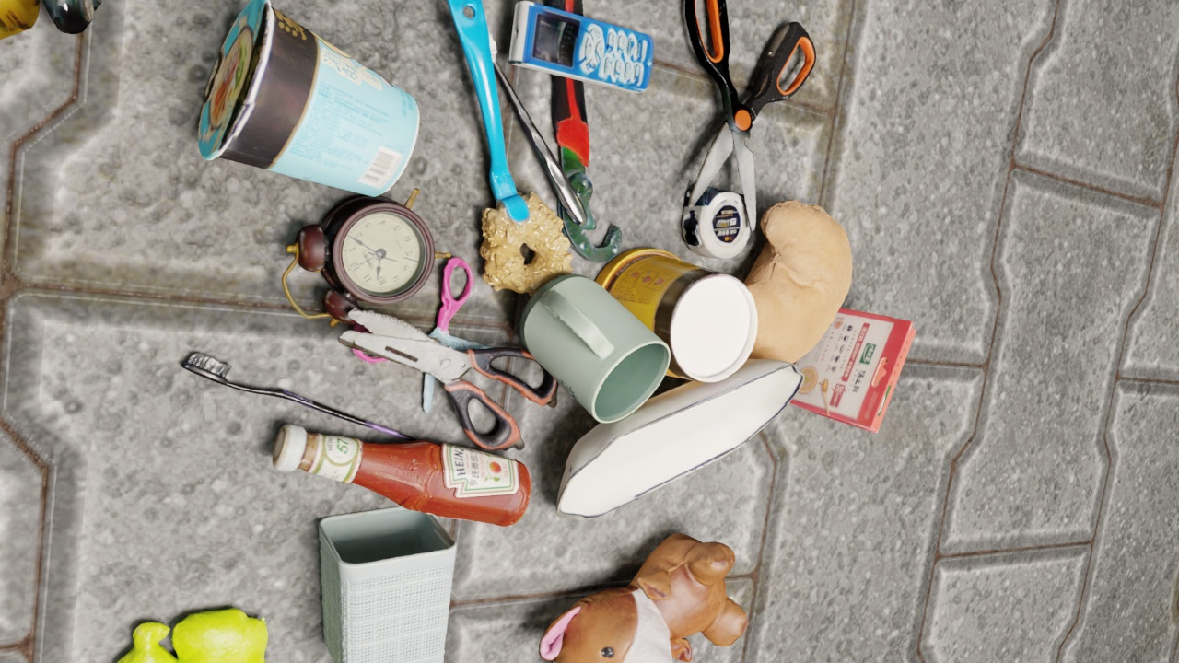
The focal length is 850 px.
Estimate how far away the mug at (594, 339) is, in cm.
67.6
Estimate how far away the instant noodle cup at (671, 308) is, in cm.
74.6
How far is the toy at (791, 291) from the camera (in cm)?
83.0
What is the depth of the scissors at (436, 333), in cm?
68.9
